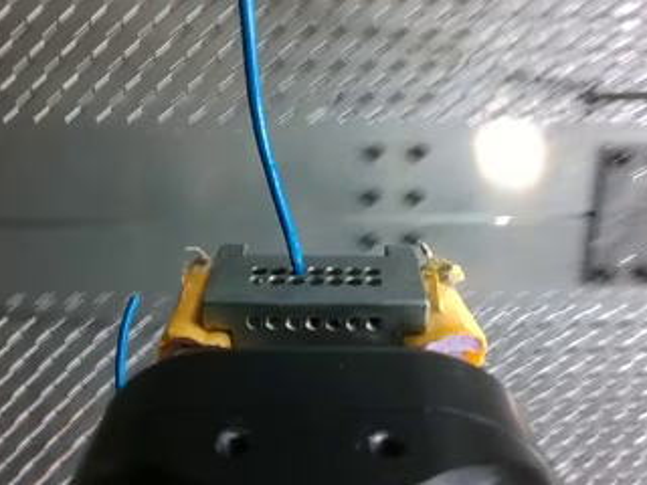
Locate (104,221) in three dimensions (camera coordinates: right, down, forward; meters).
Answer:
(-0.159, -0.015, 0.441)

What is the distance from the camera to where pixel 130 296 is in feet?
1.49

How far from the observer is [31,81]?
41.9 centimetres

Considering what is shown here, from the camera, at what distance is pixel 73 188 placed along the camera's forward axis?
17.15 inches

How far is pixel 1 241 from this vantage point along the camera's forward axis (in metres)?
0.44

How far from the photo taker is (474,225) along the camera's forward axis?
45.4 cm

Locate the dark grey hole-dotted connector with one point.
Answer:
[312, 296]

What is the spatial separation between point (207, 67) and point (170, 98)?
0.108 ft

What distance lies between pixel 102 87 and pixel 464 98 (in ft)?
0.83

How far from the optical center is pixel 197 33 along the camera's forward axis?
0.42 m

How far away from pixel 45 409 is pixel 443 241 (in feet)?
1.09

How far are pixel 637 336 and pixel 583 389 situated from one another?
0.06 metres

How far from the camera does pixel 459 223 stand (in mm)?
453

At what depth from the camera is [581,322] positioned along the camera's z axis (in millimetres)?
473

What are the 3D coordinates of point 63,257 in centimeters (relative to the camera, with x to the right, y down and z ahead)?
(-19.0, 1.1, 44.5)
